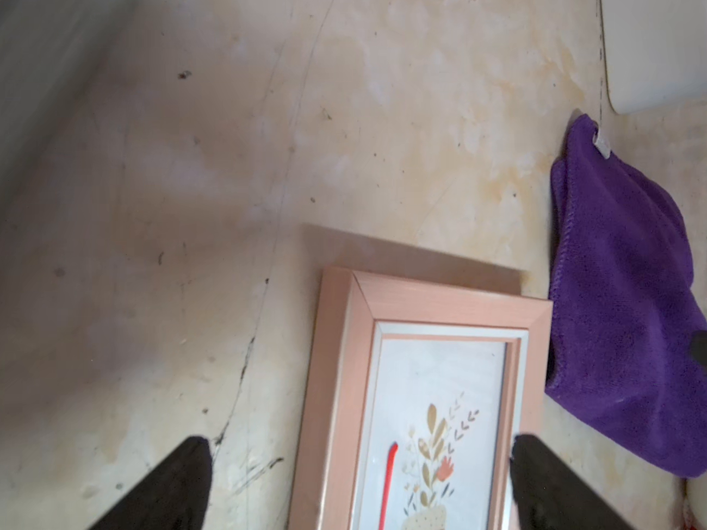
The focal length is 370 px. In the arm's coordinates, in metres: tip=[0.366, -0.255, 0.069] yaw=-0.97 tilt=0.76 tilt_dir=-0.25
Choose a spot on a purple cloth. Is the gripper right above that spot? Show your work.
Purple cloth: at (630, 381)
Where the gripper would land: (273, 389)
Offset right in the image ≈ 0.231 m
Offset up in the image ≈ -0.033 m (measured in the arm's xy plane; from this camera angle, the point appears above the landing spot)
Image right, in the arm's axes = (cos(yaw), sin(yaw)) = (cos(-0.97), sin(-0.97)) = (0.565, -0.825)
Image up, in the arm's axes = (-sin(yaw), cos(yaw)) = (0.825, 0.565)
Move = offset right * image right + offset up * image up = 0.231 * (0.565, -0.825) + (-0.033) * (0.825, 0.565) = (0.103, -0.209) m
Goal = tip + move = (0.366, -0.255) + (0.103, -0.209) = (0.469, -0.464) m
Length of the move = sqrt(0.103^2 + (-0.209)^2) = 0.233 m
Lined up (within 0.02 m)? 0.233 >= 0.02, so no
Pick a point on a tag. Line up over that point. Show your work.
Tag: at (601, 144)
Where the gripper would land: (273, 389)
Offset right in the image ≈ 0.246 m
Offset up in the image ≈ 0.120 m
Image right, in the arm's axes = (cos(yaw), sin(yaw)) = (cos(-0.97), sin(-0.97)) = (0.565, -0.825)
Image up, in the arm's axes = (-sin(yaw), cos(yaw)) = (0.825, 0.565)
Move = offset right * image right + offset up * image up = 0.246 * (0.565, -0.825) + 0.120 * (0.825, 0.565) = (0.238, -0.135) m
Goal = tip + move = (0.366, -0.255) + (0.238, -0.135) = (0.604, -0.390) m
Length of the move = sqrt(0.238^2 + (-0.135)^2) = 0.274 m
Lined up already (within 0.02 m)? 0.274 >= 0.02, so no
